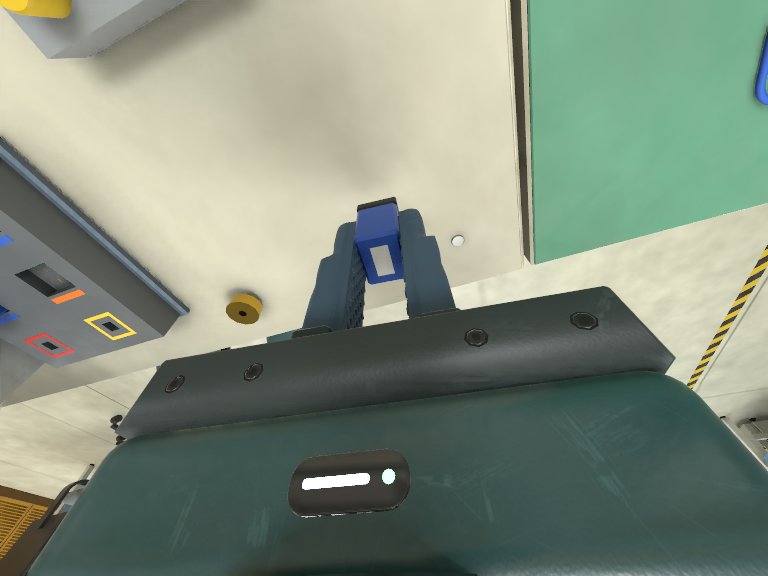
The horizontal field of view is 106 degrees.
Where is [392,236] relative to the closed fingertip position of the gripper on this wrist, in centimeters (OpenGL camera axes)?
(0.5, -0.6, 2.5)

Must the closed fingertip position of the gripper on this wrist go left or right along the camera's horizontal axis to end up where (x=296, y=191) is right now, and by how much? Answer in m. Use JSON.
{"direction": "left", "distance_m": 0.059}

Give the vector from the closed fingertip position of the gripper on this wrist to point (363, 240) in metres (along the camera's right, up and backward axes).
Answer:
(-0.008, -0.008, 0.024)

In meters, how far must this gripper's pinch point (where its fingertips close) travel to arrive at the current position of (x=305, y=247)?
0.10

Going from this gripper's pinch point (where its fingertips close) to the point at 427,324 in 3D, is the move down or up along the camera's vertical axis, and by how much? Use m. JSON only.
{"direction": "down", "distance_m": 0.037}

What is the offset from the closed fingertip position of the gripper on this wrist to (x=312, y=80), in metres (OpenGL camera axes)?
(-0.038, 0.085, -0.008)

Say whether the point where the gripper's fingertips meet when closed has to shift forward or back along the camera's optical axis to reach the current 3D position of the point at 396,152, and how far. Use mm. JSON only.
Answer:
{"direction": "forward", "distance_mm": 32}

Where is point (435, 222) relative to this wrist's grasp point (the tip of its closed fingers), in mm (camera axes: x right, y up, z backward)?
(39, 20, -63)

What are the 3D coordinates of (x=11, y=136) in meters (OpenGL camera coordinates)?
(-0.225, 0.091, -0.174)

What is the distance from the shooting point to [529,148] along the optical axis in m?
0.18

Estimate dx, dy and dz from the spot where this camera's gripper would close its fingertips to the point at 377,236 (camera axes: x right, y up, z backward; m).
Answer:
(-0.002, -0.006, 0.025)

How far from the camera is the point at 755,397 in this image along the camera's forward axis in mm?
1938

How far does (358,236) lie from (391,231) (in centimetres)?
1.5

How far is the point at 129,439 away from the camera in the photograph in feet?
0.20

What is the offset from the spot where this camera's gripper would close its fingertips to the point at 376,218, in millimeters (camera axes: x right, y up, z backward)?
(-2, 4, 14)

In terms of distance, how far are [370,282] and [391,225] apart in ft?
0.10

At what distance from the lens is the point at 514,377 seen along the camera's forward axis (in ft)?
0.17

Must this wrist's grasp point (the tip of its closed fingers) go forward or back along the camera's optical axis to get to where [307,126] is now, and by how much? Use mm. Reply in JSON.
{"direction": "forward", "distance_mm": 22}

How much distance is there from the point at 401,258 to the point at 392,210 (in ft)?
0.08

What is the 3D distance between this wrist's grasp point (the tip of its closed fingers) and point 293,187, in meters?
0.09
